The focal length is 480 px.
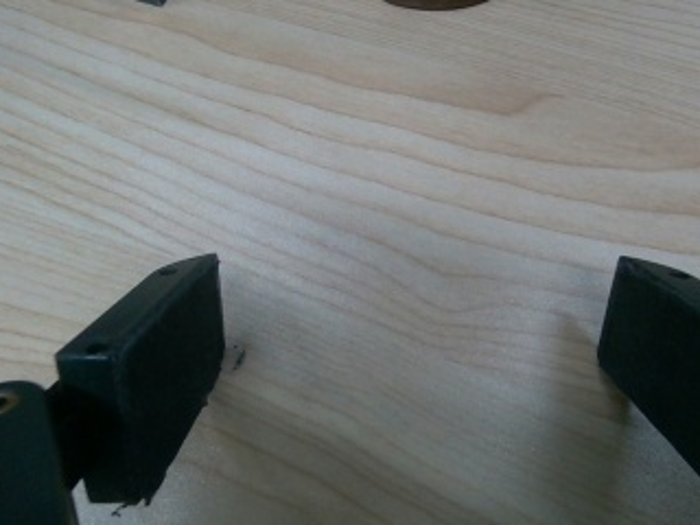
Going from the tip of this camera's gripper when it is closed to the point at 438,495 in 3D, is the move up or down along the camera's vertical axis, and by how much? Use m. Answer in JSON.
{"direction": "down", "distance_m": 0.038}

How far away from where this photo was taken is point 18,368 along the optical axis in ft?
0.340

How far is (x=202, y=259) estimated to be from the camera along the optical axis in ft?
0.291

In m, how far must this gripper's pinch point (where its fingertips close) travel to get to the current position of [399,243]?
0.011

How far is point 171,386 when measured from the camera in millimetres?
73

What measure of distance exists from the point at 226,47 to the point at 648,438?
0.500ft

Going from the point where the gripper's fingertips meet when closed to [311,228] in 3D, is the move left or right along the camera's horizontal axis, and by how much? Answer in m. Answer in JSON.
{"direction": "left", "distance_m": 0.022}

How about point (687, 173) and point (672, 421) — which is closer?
point (672, 421)

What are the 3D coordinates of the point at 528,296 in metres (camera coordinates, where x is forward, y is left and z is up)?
(0.107, -0.041, -0.008)

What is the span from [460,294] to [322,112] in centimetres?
6.5

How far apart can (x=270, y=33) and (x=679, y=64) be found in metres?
0.125

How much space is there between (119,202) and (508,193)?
3.92 inches

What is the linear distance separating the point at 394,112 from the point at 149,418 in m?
0.101

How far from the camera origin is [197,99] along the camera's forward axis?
0.139 meters

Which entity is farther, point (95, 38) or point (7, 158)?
point (95, 38)

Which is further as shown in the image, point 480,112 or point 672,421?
point 480,112

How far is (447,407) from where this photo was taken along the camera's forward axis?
0.317ft

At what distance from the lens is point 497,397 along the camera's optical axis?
9.7 cm

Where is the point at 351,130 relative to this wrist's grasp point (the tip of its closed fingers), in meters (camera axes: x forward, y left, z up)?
(0.020, 0.012, 0.043)

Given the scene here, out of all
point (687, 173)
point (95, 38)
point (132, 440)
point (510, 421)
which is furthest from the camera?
point (95, 38)

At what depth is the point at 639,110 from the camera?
131 millimetres

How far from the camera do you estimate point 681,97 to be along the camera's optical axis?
13.3cm

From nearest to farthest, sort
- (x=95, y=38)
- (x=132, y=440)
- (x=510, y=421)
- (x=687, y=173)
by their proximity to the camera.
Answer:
1. (x=132, y=440)
2. (x=510, y=421)
3. (x=687, y=173)
4. (x=95, y=38)

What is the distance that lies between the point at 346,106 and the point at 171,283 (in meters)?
0.080

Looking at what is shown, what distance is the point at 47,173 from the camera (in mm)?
128

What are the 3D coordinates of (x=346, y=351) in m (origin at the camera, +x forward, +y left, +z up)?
(0.103, 0.001, -0.019)

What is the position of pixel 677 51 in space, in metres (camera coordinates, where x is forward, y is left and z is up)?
(0.141, -0.100, 0.065)
